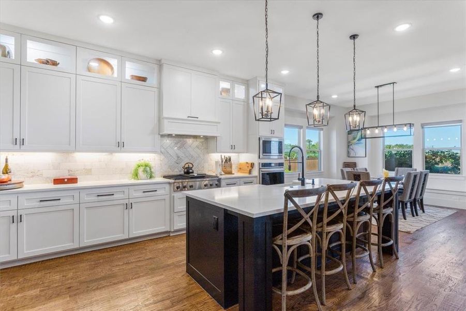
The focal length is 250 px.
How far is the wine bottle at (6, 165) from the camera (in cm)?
318.9
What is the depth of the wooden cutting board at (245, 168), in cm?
526.6
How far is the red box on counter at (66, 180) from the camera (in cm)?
346.3
